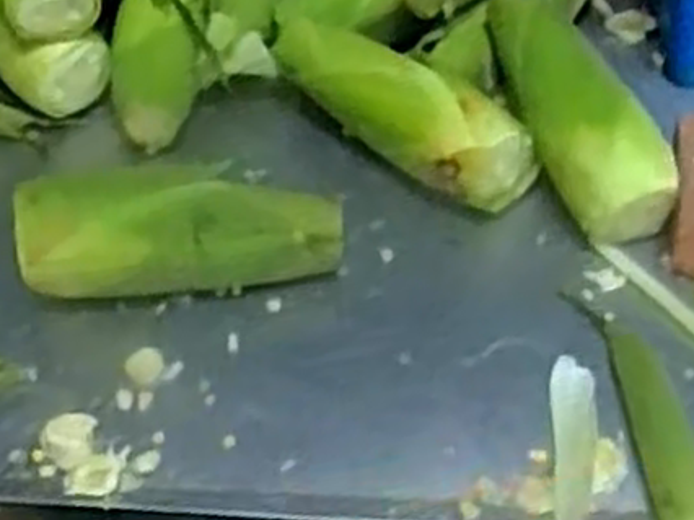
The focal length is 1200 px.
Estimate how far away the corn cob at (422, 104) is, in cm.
83.8
